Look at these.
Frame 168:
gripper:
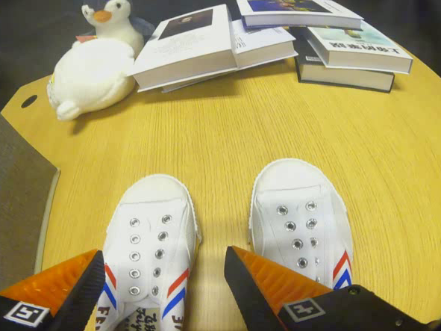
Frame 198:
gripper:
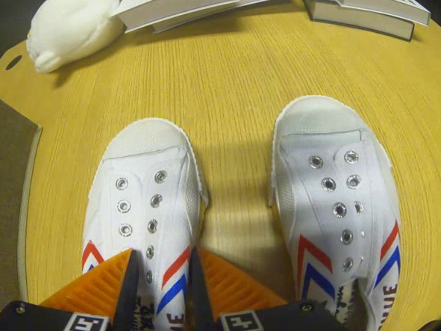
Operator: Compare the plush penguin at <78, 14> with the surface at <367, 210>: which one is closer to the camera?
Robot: the surface at <367, 210>
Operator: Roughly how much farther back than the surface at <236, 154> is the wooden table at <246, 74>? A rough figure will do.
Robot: 0.03 metres
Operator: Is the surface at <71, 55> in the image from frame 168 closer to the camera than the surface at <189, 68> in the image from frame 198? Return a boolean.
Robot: false
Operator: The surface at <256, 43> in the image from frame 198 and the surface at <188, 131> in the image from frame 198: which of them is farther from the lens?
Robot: the surface at <256, 43> in the image from frame 198
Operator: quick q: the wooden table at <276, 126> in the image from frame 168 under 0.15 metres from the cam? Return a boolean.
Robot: false
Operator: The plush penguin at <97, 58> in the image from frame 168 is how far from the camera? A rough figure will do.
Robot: 0.33 metres
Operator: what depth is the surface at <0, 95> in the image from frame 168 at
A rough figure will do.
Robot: 0.65 metres
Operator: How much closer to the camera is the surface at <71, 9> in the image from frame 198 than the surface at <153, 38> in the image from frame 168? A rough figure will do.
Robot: 0.19 metres
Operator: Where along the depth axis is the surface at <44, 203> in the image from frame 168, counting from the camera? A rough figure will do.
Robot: 0.27 metres
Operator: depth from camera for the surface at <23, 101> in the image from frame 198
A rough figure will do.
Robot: 0.31 metres
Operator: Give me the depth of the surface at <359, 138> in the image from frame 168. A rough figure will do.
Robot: 0.28 metres
